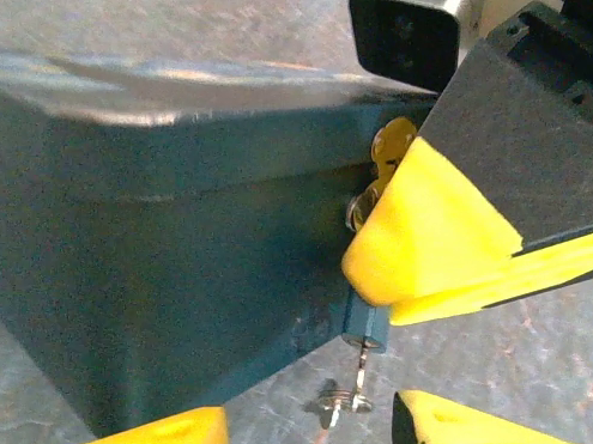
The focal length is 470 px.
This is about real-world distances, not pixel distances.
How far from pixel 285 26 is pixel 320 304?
1.187 ft

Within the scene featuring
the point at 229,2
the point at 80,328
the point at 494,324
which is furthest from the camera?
the point at 229,2

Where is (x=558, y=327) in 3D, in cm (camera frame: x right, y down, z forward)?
(20.7, 8.3, 36.2)

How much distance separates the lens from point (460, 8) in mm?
153

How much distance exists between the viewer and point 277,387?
8.37 inches

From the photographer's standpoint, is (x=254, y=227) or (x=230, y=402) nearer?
(x=254, y=227)

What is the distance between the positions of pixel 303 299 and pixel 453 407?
0.063 metres

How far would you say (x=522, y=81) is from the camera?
0.366 ft

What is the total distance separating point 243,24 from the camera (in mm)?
405

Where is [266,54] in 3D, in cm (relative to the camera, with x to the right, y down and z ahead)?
(-2.4, -13.7, 39.2)

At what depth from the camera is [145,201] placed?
3.28 inches

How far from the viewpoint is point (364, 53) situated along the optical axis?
0.192m

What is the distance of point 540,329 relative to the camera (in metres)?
0.347

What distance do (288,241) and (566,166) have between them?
0.214 ft

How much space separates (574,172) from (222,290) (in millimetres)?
82

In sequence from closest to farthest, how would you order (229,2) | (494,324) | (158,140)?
(158,140)
(494,324)
(229,2)

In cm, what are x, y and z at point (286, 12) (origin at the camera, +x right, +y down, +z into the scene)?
(-0.9, -20.2, 46.4)

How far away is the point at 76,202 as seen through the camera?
0.086 metres

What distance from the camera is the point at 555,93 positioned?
0.109 meters

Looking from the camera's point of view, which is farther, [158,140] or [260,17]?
[260,17]

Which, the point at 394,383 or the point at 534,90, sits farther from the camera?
the point at 394,383

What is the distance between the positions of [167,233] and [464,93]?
3.03 inches

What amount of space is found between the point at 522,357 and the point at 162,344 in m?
0.290
